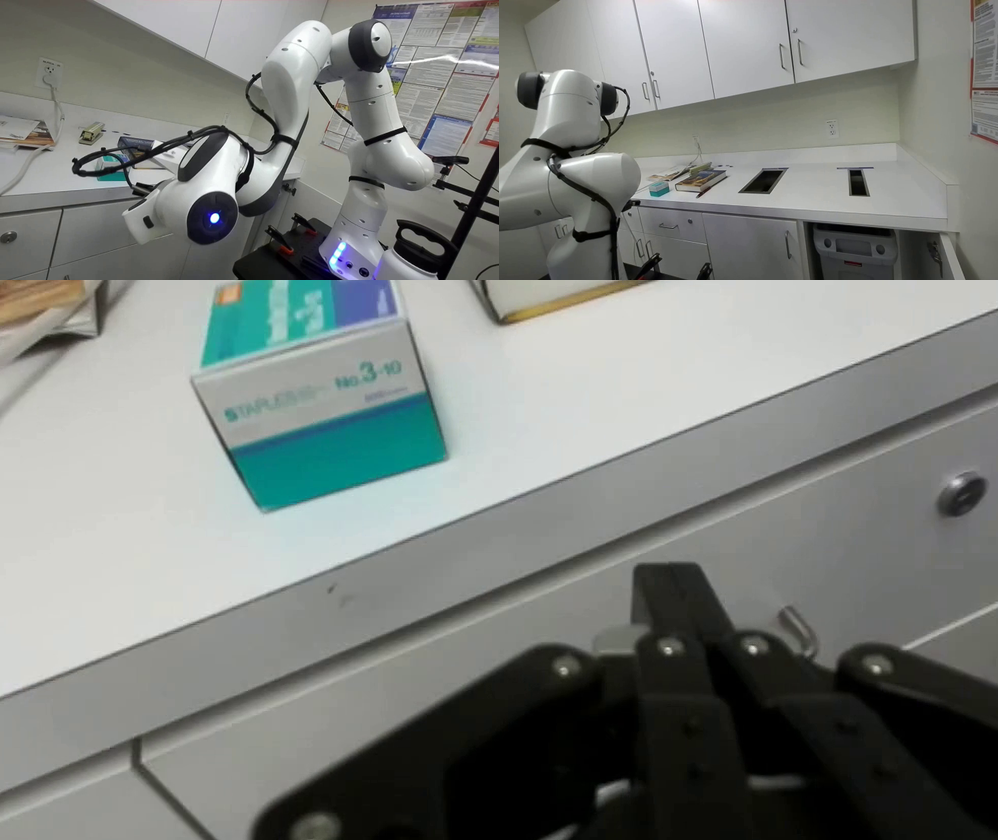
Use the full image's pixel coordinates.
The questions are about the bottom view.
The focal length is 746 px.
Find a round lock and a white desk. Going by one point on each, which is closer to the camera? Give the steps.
Round lock: pixel (963, 496), depth ~ 35.9 cm
White desk: pixel (585, 386), depth ~ 29.7 cm
Comparison: 29.7 < 35.9
Closer: white desk
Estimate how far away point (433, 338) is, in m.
0.343
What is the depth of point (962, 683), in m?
0.115
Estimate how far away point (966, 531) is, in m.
0.382
